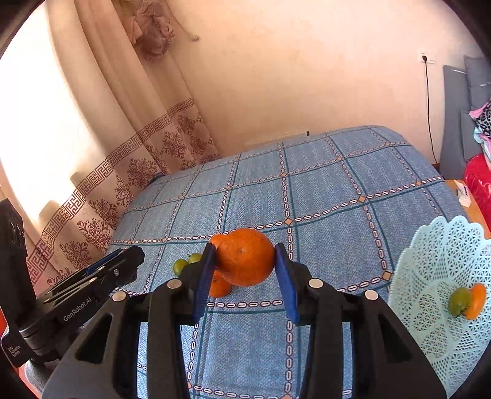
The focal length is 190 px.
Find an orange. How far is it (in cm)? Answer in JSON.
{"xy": [244, 252], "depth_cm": 10.8}
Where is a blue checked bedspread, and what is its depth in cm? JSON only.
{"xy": [346, 198], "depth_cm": 27.2}
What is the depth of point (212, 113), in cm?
105.3
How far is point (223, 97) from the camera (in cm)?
97.6
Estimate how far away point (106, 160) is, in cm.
49.3
